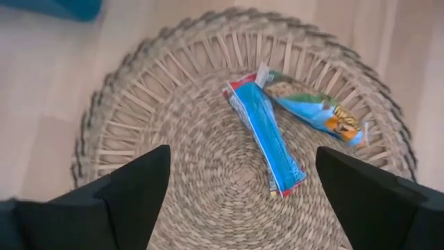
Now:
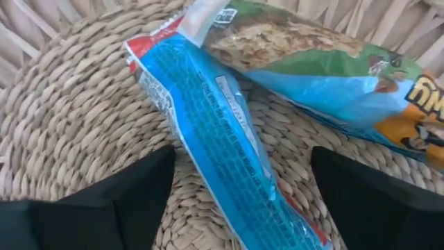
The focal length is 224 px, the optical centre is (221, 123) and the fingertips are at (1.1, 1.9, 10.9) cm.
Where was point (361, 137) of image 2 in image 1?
[319, 129]
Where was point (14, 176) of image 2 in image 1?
[161, 138]
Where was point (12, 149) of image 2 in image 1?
[162, 125]
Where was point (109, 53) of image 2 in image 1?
[213, 86]
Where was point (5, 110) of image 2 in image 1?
[162, 107]
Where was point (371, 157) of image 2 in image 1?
[325, 141]
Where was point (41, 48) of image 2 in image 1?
[183, 81]
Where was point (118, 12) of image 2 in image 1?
[219, 69]
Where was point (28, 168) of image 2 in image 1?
[168, 134]
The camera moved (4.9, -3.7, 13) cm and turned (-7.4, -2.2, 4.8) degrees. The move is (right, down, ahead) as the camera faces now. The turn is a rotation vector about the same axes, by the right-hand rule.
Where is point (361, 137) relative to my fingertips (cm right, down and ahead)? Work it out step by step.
In image 1: (319, 129)
Lens distortion: small
With the camera's turn undone = (319, 129) rotated by (7.4, 2.2, -4.8) degrees = (329, 91)
Disparity in y = 91 - 137 = -46 px
Pixels from centre = 91 - 123 = -32 px
Depth = (focal length * move down - pixels from centre * move ahead) / disparity = (224 * (-3.7) - (-32) * 13) / (-46) = (-828.8 - (-416)) / (-46) = -412.8 / (-46) = 9.0 cm
Right of the camera = (x - centre x) * depth / focal length = (361 - 221) * 9.0 / 224 = 5.6 cm
Down from the camera = (y - centre y) * depth / focal length = (137 - 123) * 9.0 / 224 = 0.6 cm
From the fingertips = (right, down, depth) - fingertips = (5.6, 0.6, 9.0) - (1.1, 1.9, 10.9) = (4.5, -1.3, -1.9) cm
Between the fingers? no
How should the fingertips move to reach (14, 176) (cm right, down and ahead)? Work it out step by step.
In image 1: (161, 138)
Lens distortion: small
With the camera's turn undone = (161, 138) rotated by (7.4, 2.2, -4.8) degrees = (170, 114)
Disparity in x = 170 - 14 = 156 px
Pixels from centre = 170 - 221 = -51 px
Depth = (focal length * move right - pixels from centre * move ahead) / disparity = (224 * 4.9 - (-51) * 13) / 156 = (1097.6 - (-663)) / 156 = 1760.6 / 156 = 11.3 cm
Right of the camera ~ -10.6 cm
Down from the camera ~ 2.7 cm
From the fingertips = (right, down, depth) - fingertips = (-10.6, 2.7, 11.3) - (1.1, 1.9, 10.9) = (-11.7, 0.8, 0.4) cm
Between the fingers? no
